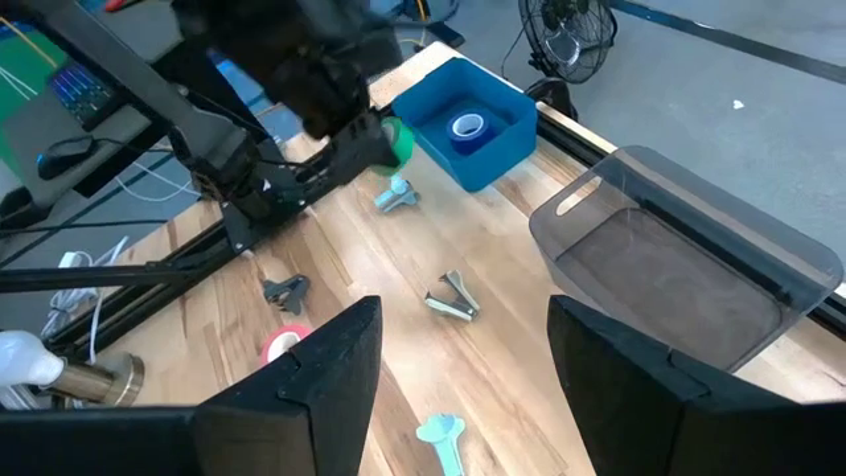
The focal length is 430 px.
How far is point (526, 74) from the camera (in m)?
1.951
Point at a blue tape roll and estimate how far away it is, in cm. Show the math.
Position in the image: (471, 132)
Opposite edges: (451, 141), (488, 122)
Size in the image = √((488 - 451)² + (141 - 122)²) = 42 px
Physical size ≈ 5.5 cm
Distance from the camera = focal length · physical size / size in the image = 430 · 5.5 / 42 = 56.3 cm
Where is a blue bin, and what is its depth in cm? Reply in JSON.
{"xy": [459, 87], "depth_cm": 64.5}
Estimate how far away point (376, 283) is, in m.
0.518
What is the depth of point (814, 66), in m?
1.523
